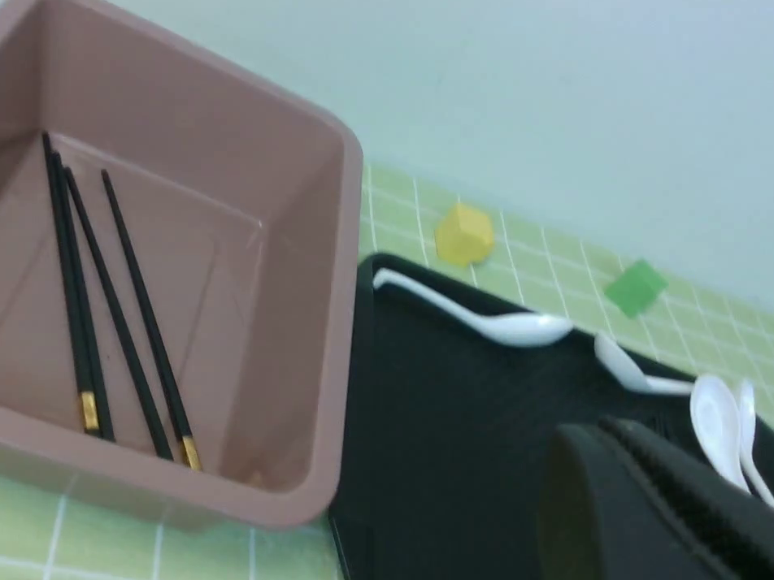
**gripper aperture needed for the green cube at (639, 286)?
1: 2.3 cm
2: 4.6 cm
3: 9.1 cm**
2: 4.6 cm

